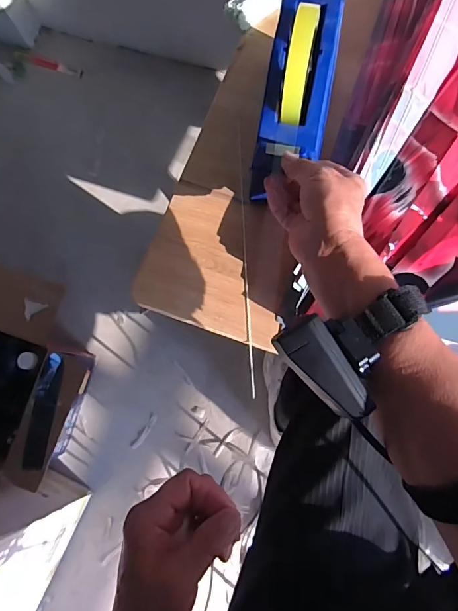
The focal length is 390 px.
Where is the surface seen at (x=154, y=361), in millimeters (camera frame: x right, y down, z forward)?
(-177, 132, 952)

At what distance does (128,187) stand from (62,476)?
2.369 feet

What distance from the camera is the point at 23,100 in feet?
3.68

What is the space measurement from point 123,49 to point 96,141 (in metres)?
0.33

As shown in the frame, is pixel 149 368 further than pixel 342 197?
Yes

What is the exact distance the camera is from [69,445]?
90.6cm

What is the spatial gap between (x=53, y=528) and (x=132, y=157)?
2.870ft

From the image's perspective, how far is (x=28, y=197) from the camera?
1.06 m

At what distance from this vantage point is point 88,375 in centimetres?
94.3

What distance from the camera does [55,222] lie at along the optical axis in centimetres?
103.0

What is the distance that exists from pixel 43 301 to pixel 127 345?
0.25 metres

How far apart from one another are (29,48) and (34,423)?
3.670ft

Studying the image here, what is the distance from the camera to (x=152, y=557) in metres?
0.26

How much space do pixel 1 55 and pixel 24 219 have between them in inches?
21.53

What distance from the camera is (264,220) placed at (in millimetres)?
444

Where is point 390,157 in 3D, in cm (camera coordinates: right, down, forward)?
(17.2, -15.9, 41.1)

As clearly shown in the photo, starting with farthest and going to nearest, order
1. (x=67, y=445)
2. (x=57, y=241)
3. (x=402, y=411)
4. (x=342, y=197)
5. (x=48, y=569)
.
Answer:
(x=57, y=241) > (x=67, y=445) > (x=48, y=569) > (x=342, y=197) > (x=402, y=411)

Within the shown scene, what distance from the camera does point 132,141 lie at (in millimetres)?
1072

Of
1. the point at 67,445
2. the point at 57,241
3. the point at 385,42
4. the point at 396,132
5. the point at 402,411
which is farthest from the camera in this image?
the point at 57,241

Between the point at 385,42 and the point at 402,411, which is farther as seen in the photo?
the point at 385,42

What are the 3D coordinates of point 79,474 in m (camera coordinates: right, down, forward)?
(-0.331, 0.372, 0.898)

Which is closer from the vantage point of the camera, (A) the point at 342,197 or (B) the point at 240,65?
(A) the point at 342,197

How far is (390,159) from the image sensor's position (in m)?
0.41
